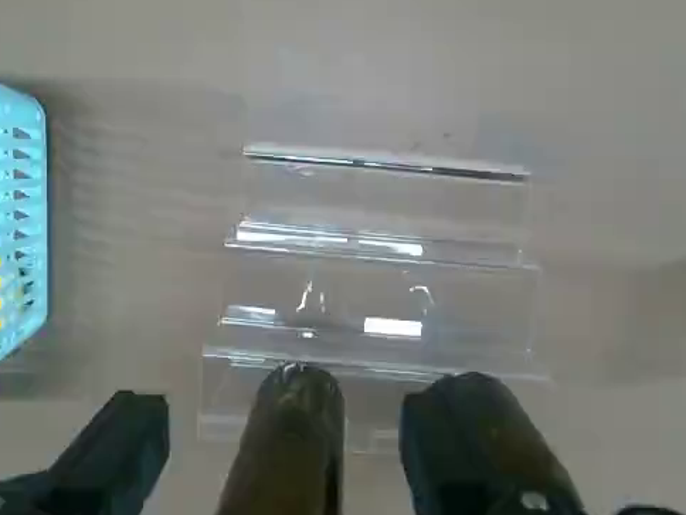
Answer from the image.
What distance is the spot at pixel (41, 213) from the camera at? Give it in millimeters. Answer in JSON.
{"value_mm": 551}
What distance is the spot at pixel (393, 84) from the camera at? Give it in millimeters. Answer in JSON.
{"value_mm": 548}
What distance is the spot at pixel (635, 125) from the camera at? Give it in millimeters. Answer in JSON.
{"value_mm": 559}
